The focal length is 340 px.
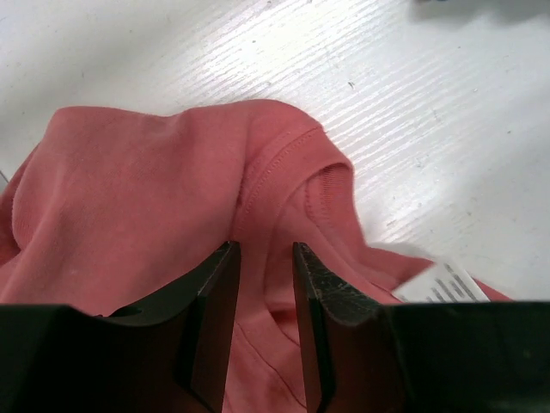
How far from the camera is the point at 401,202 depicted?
0.18 metres

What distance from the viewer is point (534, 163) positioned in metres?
0.18

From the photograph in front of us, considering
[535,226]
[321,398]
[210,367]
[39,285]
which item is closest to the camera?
[321,398]

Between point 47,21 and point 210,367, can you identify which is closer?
point 210,367

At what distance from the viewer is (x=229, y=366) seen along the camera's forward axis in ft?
0.54

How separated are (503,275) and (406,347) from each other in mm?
194

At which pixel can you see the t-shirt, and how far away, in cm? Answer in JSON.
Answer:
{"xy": [130, 198], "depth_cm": 13.8}

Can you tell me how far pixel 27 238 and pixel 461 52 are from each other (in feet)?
0.71

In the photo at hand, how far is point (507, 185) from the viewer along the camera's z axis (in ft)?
0.58

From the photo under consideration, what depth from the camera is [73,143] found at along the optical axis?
5.37 inches

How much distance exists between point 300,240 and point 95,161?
0.305 feet

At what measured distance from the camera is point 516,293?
0.620 ft

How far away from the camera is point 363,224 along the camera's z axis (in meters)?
0.18

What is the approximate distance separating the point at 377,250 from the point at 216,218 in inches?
3.40

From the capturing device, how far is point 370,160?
6.83 inches

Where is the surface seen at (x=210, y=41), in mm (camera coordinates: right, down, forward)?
(-32, -82, 161)

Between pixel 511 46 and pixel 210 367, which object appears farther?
pixel 511 46

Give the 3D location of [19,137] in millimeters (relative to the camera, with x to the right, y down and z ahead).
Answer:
(-129, -37, 166)
